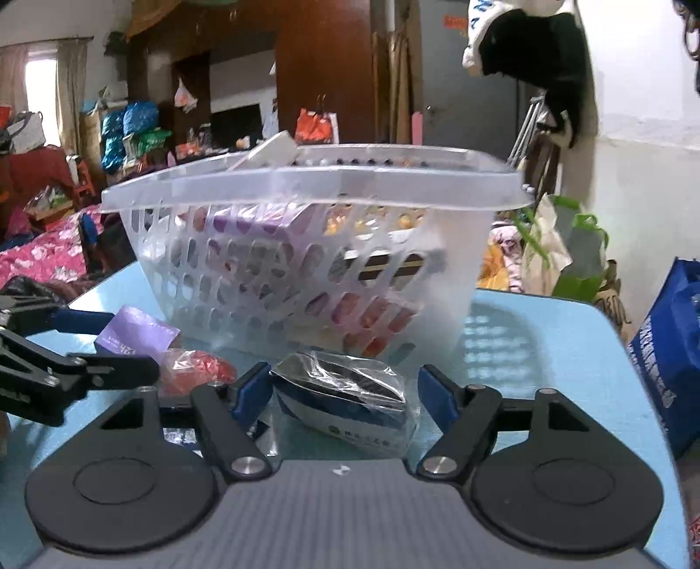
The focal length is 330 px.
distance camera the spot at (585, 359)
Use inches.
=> 7.7
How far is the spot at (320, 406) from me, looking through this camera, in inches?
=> 4.7
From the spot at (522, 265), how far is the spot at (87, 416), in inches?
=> 37.7
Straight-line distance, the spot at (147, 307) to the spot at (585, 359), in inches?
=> 15.6
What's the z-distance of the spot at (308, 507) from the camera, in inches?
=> 1.8
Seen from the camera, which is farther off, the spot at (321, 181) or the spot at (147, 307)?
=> spot at (147, 307)
